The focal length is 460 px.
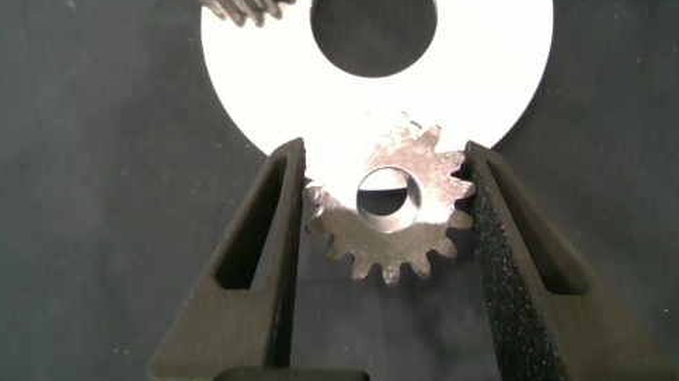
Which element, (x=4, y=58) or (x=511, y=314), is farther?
(x=4, y=58)

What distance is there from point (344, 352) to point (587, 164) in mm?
124

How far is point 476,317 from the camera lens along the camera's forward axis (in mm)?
184

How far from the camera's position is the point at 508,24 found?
0.582 ft

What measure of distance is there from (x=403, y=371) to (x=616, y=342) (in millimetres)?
127

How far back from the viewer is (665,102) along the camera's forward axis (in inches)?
7.12

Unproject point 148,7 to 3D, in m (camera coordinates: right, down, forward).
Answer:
(-0.083, -0.079, 0.193)

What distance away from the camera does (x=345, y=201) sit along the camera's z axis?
109mm

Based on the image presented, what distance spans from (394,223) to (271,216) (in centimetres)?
3.2

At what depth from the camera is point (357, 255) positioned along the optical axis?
0.362ft

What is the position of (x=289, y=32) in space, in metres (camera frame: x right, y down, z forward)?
(-0.020, -0.065, 0.185)

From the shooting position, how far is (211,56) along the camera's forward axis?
0.186 meters

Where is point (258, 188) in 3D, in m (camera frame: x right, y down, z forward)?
(-0.017, -0.001, 0.096)

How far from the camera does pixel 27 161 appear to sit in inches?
7.65

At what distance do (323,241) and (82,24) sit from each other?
141 millimetres

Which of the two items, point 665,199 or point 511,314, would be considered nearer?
point 511,314

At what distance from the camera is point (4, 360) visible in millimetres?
193

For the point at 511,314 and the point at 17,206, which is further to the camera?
the point at 17,206

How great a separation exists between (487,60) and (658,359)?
0.135 metres

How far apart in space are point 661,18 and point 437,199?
149mm

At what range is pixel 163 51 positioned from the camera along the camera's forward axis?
19.2cm
